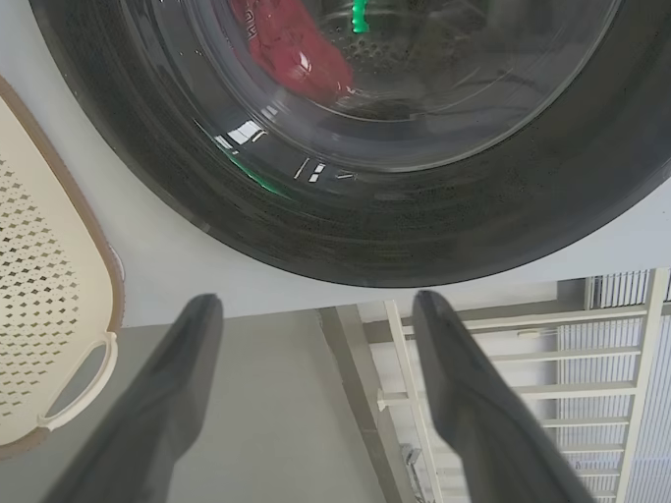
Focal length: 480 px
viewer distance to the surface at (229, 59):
40 cm.
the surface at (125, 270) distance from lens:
53 cm.
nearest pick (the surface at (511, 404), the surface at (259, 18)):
The surface at (511, 404).
